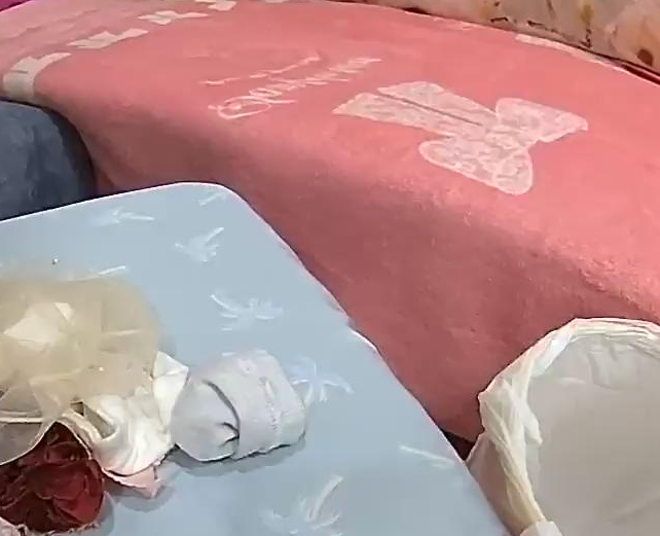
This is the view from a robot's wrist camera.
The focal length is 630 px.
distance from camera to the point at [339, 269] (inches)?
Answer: 23.5 in
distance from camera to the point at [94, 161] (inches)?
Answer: 32.0 in
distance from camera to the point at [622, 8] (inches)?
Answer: 35.9 in
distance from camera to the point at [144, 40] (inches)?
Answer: 33.9 in
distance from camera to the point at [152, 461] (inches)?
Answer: 11.8 in
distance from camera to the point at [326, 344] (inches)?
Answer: 15.8 in
